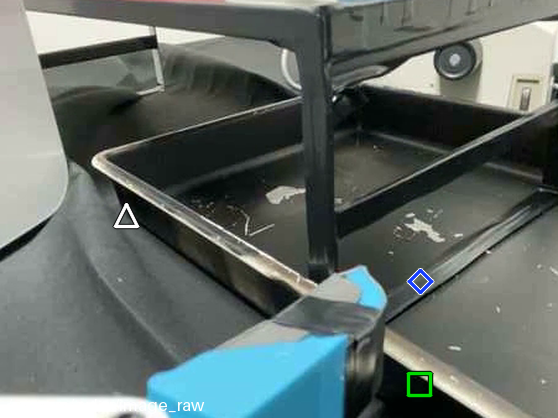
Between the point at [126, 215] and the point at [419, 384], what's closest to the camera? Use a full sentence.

From the camera's viewpoint, the closer of the point at [126, 215] and the point at [419, 384] is the point at [419, 384].

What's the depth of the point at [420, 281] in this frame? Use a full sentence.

Along the camera's viewing axis, the point at [420, 281] is 288 millimetres out.

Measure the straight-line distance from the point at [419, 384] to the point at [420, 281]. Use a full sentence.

The point at [420, 281] lies at a distance from the point at [419, 384] of about 105 millimetres.

